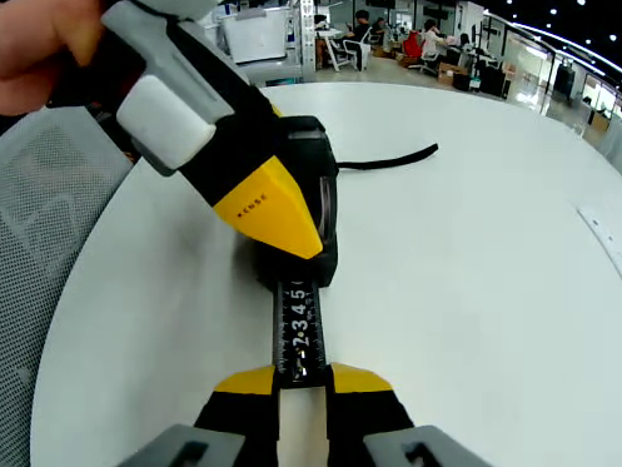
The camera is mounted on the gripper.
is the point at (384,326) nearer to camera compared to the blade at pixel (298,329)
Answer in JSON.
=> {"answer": false}
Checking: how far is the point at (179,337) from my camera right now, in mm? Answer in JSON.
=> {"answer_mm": 136}
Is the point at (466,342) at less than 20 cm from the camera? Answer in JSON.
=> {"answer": true}
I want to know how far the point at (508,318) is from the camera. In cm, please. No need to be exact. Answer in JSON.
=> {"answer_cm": 13}
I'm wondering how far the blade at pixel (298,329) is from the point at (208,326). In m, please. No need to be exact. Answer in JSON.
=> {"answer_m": 0.06}
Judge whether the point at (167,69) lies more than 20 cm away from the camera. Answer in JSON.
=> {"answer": false}
